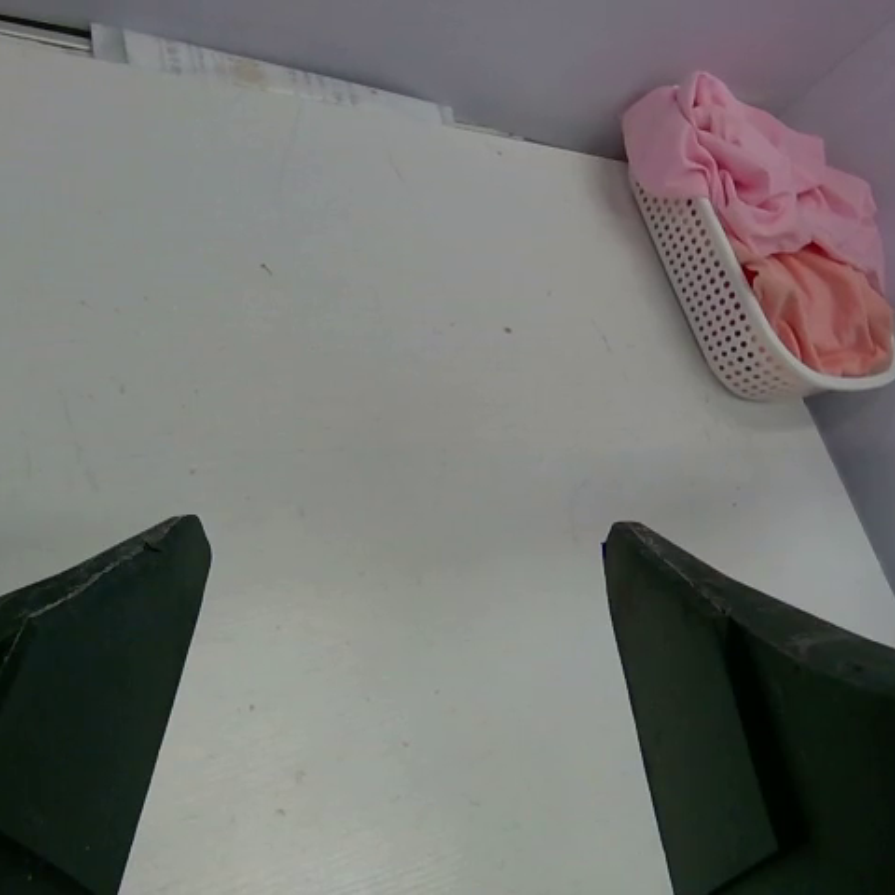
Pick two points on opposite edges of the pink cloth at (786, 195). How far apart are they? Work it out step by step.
True span: about 31.5 cm
Edge pixels: (633, 106), (883, 252)
Apparent span = sqrt((883 - 633)^2 + (252 - 106)^2) = 290 px
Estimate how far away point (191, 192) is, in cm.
50.7
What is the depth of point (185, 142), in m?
0.522
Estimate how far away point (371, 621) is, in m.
0.449
